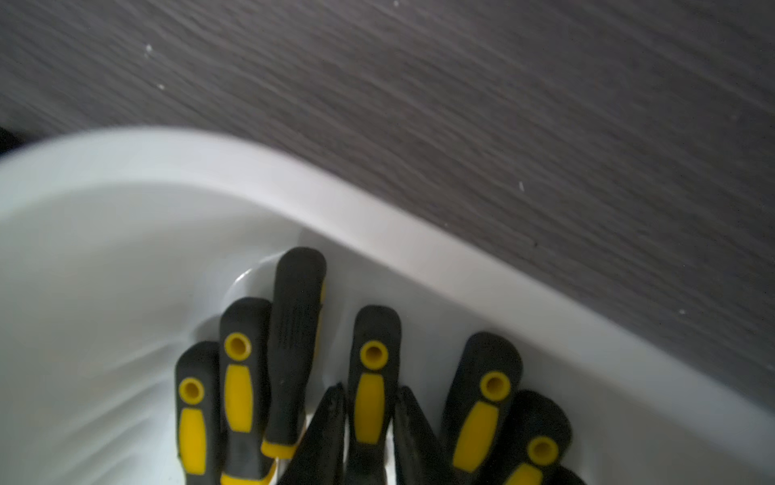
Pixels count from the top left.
[INFO] the black-and-yellow-handled steel file at (x=248, y=469) fingertip range: 5 cm
